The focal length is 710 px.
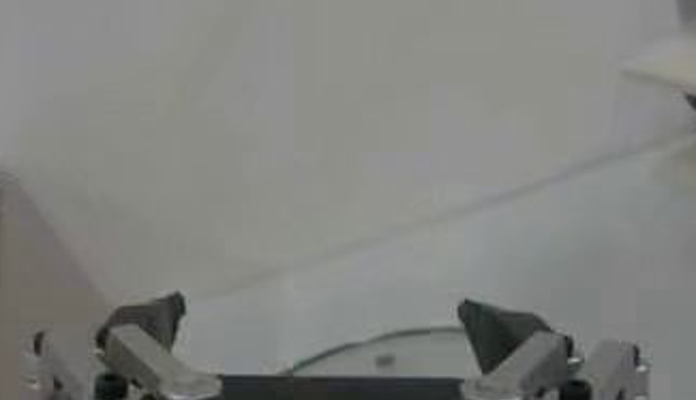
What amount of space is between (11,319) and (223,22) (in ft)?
1.231

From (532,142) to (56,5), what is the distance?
0.439 m

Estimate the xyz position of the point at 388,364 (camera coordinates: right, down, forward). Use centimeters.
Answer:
(2.7, 11.2, 49.8)

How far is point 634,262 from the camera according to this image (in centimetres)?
52.4

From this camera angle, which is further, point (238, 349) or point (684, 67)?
point (238, 349)

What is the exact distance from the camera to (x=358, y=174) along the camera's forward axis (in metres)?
0.656

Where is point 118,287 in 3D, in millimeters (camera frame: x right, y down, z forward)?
(-228, 86, 692)

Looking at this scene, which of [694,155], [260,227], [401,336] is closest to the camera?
[694,155]

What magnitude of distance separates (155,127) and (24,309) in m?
0.241

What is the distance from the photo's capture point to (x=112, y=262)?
2.232 ft

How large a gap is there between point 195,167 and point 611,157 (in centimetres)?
38.2

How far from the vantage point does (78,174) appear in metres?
0.642

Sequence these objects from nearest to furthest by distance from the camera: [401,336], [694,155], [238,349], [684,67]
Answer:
1. [684,67]
2. [694,155]
3. [401,336]
4. [238,349]

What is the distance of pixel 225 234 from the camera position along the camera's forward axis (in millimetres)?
673

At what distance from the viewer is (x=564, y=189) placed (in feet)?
2.115

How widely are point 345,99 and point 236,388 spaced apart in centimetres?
47.9

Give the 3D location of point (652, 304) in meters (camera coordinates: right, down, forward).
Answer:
(0.197, 0.067, 0.482)

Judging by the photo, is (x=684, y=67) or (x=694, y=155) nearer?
(x=684, y=67)

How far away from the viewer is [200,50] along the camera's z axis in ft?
1.974

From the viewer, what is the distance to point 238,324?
631 mm

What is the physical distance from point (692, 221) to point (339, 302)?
280 millimetres

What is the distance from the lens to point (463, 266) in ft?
1.948
